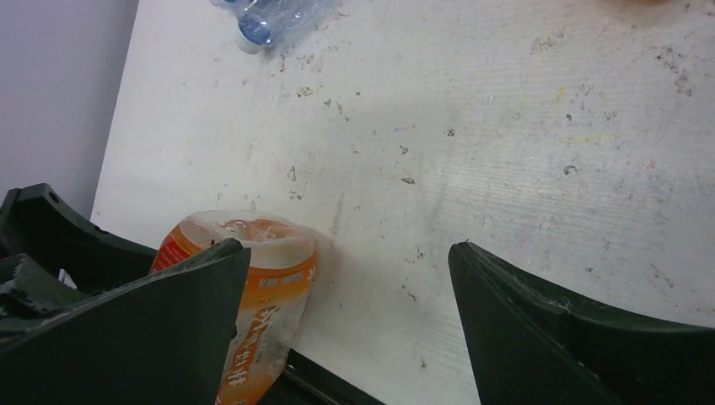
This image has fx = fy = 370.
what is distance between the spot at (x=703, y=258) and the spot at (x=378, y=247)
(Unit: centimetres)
18.0 cm.
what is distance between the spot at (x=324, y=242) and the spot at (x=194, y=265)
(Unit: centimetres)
19.9 cm.
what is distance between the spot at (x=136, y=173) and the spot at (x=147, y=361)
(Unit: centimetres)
55.0 cm.
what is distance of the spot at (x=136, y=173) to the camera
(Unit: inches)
21.4 in.
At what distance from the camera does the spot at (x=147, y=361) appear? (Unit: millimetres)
78 mm.
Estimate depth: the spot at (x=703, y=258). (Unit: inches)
6.6 in.
